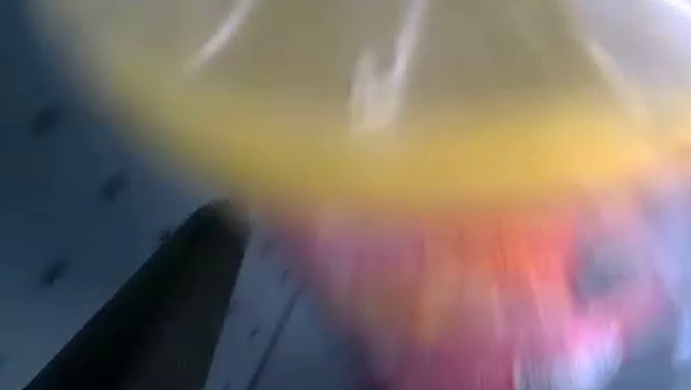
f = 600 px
does the spot at pixel column 92, row 275 sit further than 0.07 meters away from the lens
=> yes
Measure how far the spot at pixel column 175, row 214 and the spot at pixel column 92, row 275 are from each other. (Unit: m) Leave out the unit.
=> 0.028
Where along the depth axis is the spot at pixel column 43, row 230, counting from the camera (m)? Leave out the unit.
=> 0.137
Could you estimate how far the spot at pixel column 168, row 219 is from the camera (m)? Leave out the unit.
=> 0.170
Is the spot at pixel column 175, row 214 less than 0.3 meters out from the lens?
=> yes
In this photo, does the spot at pixel column 26, row 100 lie less than 0.088 meters from the point the shot was taken from?
=> no
